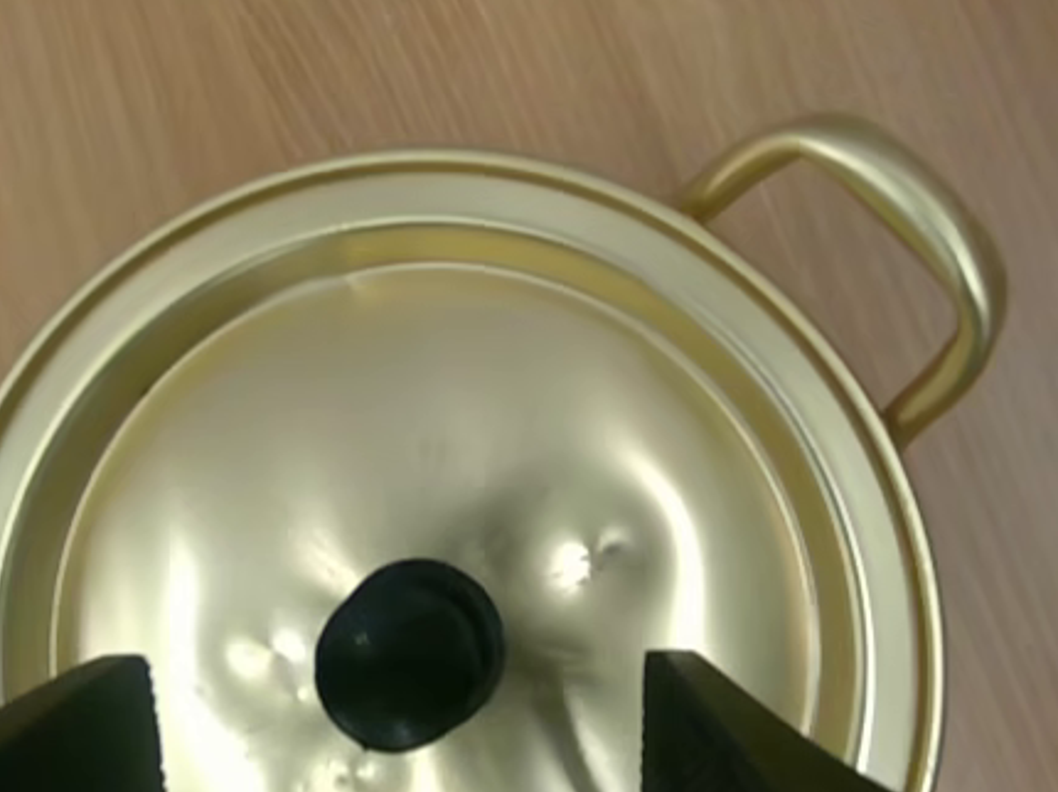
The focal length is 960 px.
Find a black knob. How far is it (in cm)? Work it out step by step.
Pixel: (409, 657)
Edge pixels: (338, 729), (480, 586)
Size in pixels = sqrt((480 - 338)^2 + (729 - 586)^2) = 202 px
Physical size: about 3.0 cm
Depth = focal length * physical size / size in pixels = 960 * 3.0 / 202 = 14.3 cm
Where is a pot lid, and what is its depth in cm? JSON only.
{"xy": [434, 411], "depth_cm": 17.0}
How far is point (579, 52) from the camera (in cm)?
23.5
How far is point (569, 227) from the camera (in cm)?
16.3
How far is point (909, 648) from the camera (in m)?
0.154
